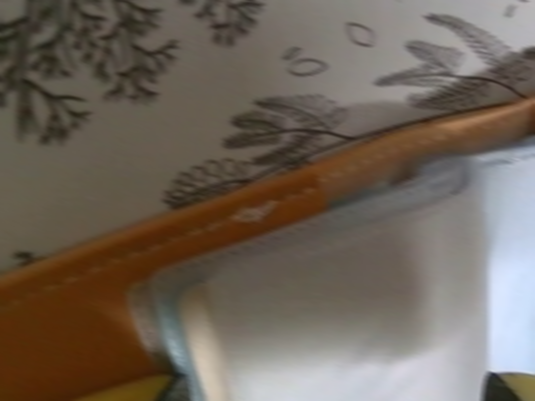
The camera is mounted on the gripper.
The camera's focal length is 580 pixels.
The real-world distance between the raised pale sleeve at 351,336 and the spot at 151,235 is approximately 4.0cm.
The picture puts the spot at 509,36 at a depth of 10.1cm.
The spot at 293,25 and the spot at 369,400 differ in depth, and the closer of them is the spot at 293,25.
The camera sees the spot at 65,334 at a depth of 8.5cm.
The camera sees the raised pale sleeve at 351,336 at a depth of 10.0cm.
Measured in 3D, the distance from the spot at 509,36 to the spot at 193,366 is 8.0cm.
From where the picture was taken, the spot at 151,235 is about 8.5cm away.
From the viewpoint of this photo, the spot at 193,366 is 9.2cm away.
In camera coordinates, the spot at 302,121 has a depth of 9.0cm.
